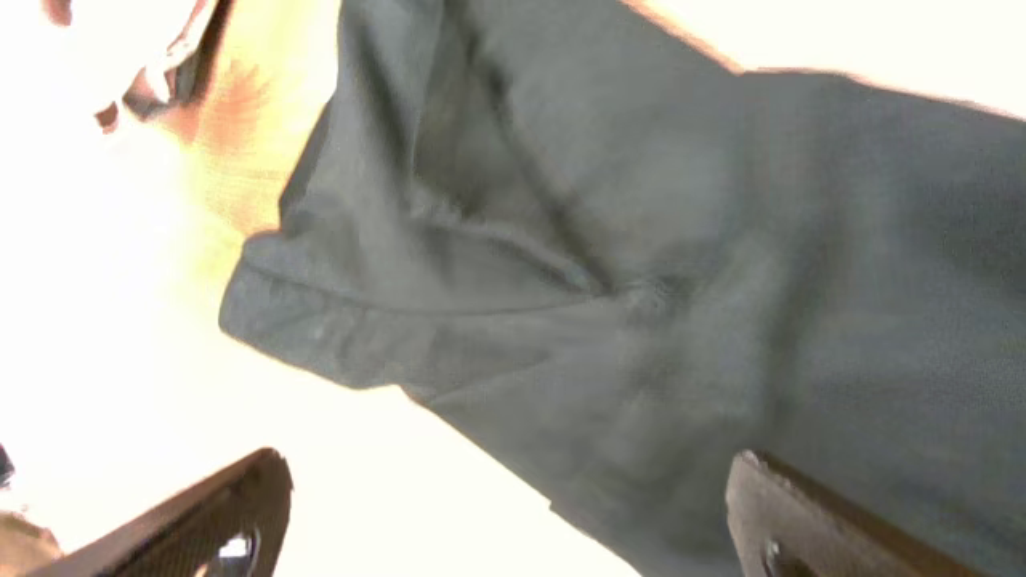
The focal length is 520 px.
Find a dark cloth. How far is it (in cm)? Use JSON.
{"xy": [664, 258], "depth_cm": 21.3}
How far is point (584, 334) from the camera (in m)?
0.232
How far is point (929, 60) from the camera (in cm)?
16.7
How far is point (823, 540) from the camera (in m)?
0.067
